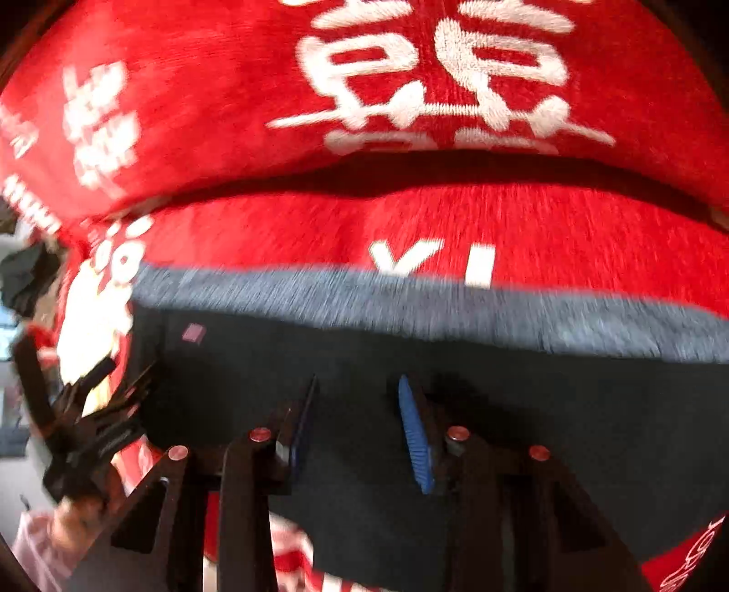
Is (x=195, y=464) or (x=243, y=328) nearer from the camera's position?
(x=195, y=464)

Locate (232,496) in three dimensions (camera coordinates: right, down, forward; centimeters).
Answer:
(-3.1, 4.6, 5.1)

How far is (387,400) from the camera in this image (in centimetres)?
16.0

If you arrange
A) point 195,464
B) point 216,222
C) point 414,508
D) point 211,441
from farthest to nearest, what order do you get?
point 216,222 → point 211,441 → point 414,508 → point 195,464

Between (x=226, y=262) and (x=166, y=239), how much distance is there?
139 mm

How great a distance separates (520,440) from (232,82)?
0.925 feet

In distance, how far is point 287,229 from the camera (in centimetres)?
22.6

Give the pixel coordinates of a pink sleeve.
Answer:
(36, 549)

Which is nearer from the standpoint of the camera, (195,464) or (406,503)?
(195,464)

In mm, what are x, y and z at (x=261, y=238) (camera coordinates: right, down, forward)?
(-85, -58, 231)

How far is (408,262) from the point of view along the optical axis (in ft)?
0.616

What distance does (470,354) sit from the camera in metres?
0.154

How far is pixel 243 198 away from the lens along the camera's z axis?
0.829 ft

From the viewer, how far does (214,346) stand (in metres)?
0.207

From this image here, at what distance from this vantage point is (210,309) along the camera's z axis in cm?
22.3

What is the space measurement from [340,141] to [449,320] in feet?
0.453

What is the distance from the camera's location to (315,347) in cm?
18.4

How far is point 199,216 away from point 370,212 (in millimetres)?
201
